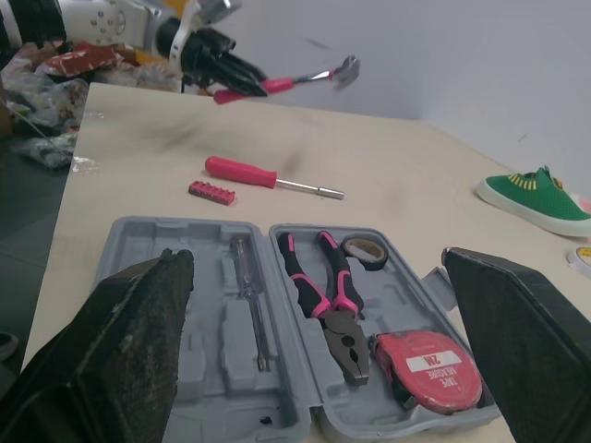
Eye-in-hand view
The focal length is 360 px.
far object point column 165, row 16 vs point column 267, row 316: Point column 165, row 16
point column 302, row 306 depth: 25.8 centimetres
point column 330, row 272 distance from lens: 29.7 centimetres
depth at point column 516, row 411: 6.9 centimetres
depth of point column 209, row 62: 40.4 centimetres
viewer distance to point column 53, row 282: 24.5 centimetres
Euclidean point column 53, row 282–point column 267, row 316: 14.7 centimetres
